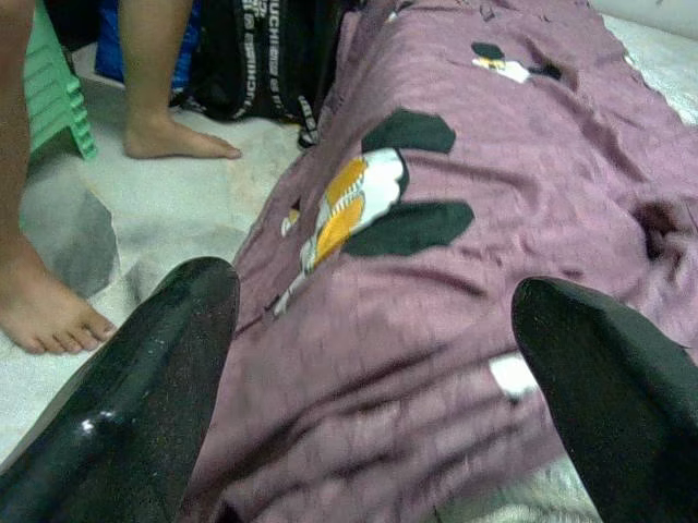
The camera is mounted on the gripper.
**Question:** What's the camera's distance to the point at (232, 428)? Report lengths in cm.
**Answer:** 25.5cm.

**Question:** The point at (497, 405) vs the point at (556, 242), which is nearer the lens?
**Answer:** The point at (497, 405).

**Question:** Distance between the point at (556, 242) and the point at (351, 51) please
Report lengths in cm.
**Answer:** 87.3cm.

**Question:** depth of the point at (227, 227)
Report lengths in cm.
**Answer:** 87.1cm.

**Question:** Compare the depth of the point at (464, 474) and the point at (351, 51). Which is farther?
**Answer:** The point at (351, 51).

**Question:** please estimate depth for the point at (623, 28)
Report lengths in cm.
**Answer:** 112.0cm.

